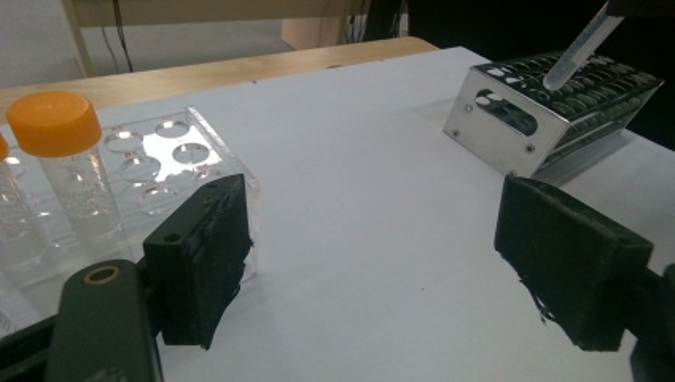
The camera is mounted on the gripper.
viewer distance to pixel [292, 187] = 27.2 centimetres.
viewer distance to pixel [355, 166] = 30.5 centimetres.
viewer distance to pixel [427, 27] = 138.0 centimetres.
viewer distance to pixel [408, 27] = 147.5 centimetres.
viewer distance to pixel [249, 317] = 19.0 centimetres.
viewer distance to pixel [449, 34] = 128.5 centimetres.
